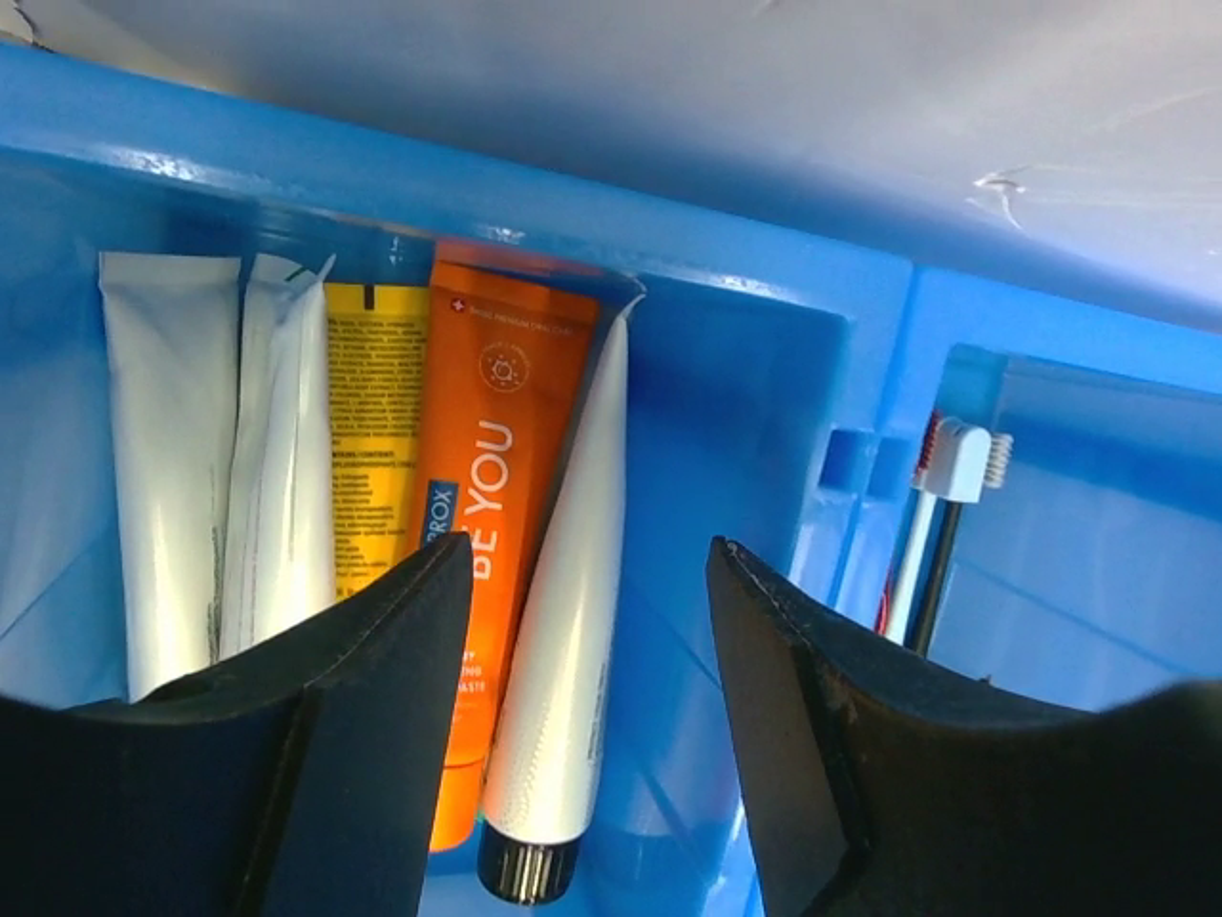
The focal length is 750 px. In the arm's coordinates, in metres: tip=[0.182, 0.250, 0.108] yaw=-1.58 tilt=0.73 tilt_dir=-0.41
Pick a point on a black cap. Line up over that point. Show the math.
Black cap: pixel (527, 868)
Where the gripper would land: (530, 497)
Offset right in the image ≈ -0.007 m
Offset up in the image ≈ -0.093 m
Image right, in the arm's axes = (cos(yaw), sin(yaw)) = (cos(-1.58), sin(-1.58)) = (-0.009, -1.000)
Image up, in the arm's axes = (-sin(yaw), cos(yaw)) = (1.000, -0.009)
Move = offset right × image right + offset up × image up = -0.007 × (-0.009, -1.000) + (-0.093) × (1.000, -0.009) = (-0.093, 0.008) m
Target = tip + move = (0.182, 0.250) + (-0.093, 0.008) = (0.089, 0.258) m
Distance to move = √((-0.093)² + 0.008²) = 0.093 m
Lined up to begin with (within 0.02 m)? 0.093 ≥ 0.02, so no
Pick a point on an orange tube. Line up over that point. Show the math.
Orange tube: pixel (489, 554)
Where the gripper would land: (530, 497)
Offset right in the image ≈ -0.012 m
Offset up in the image ≈ -0.013 m
Image right, in the arm's axes = (cos(yaw), sin(yaw)) = (cos(-1.58), sin(-1.58)) = (-0.009, -1.000)
Image up, in the arm's axes = (-sin(yaw), cos(yaw)) = (1.000, -0.009)
Move = offset right × image right + offset up × image up = -0.012 × (-0.009, -1.000) + (-0.013) × (1.000, -0.009) = (-0.013, 0.012) m
Target = tip + move = (0.182, 0.250) + (-0.013, 0.012) = (0.169, 0.262) m
Distance to move = √((-0.013)² + 0.012²) = 0.018 m
Lined up to begin with (within 0.02 m)? 0.018 < 0.02, so yes
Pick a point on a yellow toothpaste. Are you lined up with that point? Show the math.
Yellow toothpaste: pixel (371, 449)
Where the gripper would land: (530, 497)
Offset right in the image ≈ -0.038 m
Offset up in the image ≈ 0.011 m
Image right, in the arm's axes = (cos(yaw), sin(yaw)) = (cos(-1.58), sin(-1.58)) = (-0.009, -1.000)
Image up, in the arm's axes = (-sin(yaw), cos(yaw)) = (1.000, -0.009)
Move = offset right × image right + offset up × image up = -0.038 × (-0.009, -1.000) + 0.011 × (1.000, -0.009) = (0.011, 0.038) m
Target = tip + move = (0.182, 0.250) + (0.011, 0.038) = (0.193, 0.288) m
Distance to move = √(0.011² + 0.038²) = 0.040 m
Lined up (within 0.02 m)? 0.040 ≥ 0.02, so no
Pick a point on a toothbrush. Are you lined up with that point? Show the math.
Toothbrush: pixel (946, 503)
Where the gripper would land: (530, 497)
Offset right in the image ≈ 0.163 m
Offset up in the image ≈ -0.022 m
Image right, in the arm's axes = (cos(yaw), sin(yaw)) = (cos(-1.58), sin(-1.58)) = (-0.009, -1.000)
Image up, in the arm's axes = (-sin(yaw), cos(yaw)) = (1.000, -0.009)
Move = offset right × image right + offset up × image up = 0.163 × (-0.009, -1.000) + (-0.022) × (1.000, -0.009) = (-0.023, -0.163) m
Target = tip + move = (0.182, 0.250) + (-0.023, -0.163) = (0.159, 0.087) m
Distance to move = √((-0.023)² + (-0.163)²) = 0.165 m
Lined up (within 0.02 m)? 0.165 ≥ 0.02, so no
